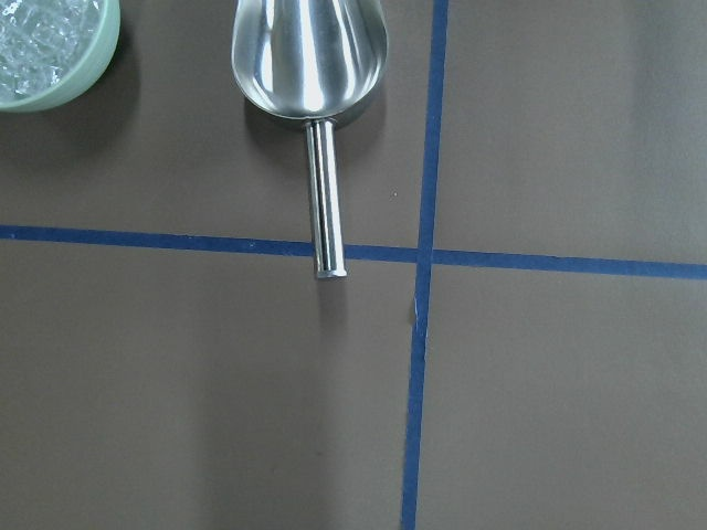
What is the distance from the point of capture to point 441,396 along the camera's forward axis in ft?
1.13

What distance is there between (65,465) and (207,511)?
0.10 m

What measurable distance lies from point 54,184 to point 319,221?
0.20 m

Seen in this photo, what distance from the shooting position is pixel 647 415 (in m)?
0.34

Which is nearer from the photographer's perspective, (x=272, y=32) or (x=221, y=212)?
(x=272, y=32)

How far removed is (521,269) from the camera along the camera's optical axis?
13.59 inches

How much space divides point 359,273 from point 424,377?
0.272 feet

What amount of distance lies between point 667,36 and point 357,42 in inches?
8.35

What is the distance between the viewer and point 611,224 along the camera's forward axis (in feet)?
1.13

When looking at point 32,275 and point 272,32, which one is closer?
point 272,32

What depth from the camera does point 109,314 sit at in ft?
1.16

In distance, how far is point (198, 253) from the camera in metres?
0.35

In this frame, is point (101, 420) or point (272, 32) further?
point (101, 420)

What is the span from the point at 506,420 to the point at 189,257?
0.796 ft

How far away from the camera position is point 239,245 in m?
0.35

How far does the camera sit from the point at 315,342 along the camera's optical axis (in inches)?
13.74

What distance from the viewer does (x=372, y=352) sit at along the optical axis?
13.68 inches

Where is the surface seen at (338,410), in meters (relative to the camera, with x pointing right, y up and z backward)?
(-0.011, -0.100, -0.347)

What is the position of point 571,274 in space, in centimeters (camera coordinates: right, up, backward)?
(14.6, -0.7, -34.4)

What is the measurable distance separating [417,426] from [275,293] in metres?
0.13

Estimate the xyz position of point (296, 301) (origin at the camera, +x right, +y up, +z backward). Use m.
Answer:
(-0.040, -0.027, -0.350)
